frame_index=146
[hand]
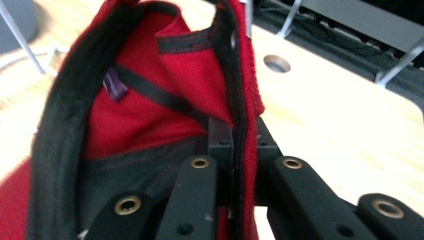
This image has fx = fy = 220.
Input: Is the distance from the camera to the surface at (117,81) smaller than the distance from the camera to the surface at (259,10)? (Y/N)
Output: Y.
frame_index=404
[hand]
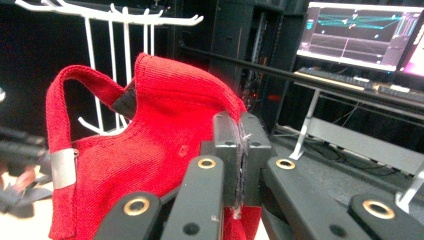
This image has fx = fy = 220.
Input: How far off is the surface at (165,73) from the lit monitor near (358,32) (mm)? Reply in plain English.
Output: That's roughly 1657 mm.
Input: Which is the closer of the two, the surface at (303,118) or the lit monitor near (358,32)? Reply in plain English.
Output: The lit monitor near (358,32) is closest.
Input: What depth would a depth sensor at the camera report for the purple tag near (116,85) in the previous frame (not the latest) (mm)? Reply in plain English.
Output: The purple tag near (116,85) in the previous frame (not the latest) sits about 173 mm away.
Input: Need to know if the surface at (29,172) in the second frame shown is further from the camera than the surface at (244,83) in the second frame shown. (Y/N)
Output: N.
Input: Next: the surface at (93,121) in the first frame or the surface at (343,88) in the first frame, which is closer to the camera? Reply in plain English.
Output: The surface at (93,121) in the first frame sits closer.
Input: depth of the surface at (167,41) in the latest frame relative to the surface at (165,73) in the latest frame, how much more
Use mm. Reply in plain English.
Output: It's 1396 mm deeper.
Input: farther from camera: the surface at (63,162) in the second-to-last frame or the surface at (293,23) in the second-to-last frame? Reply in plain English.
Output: Farther: the surface at (293,23) in the second-to-last frame
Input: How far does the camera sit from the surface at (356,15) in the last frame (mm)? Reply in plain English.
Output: Its depth is about 1356 mm.
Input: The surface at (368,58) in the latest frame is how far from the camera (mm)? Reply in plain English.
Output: 1374 mm from the camera.
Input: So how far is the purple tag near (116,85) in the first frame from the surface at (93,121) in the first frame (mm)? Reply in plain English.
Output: Roughly 36 mm in a straight line.
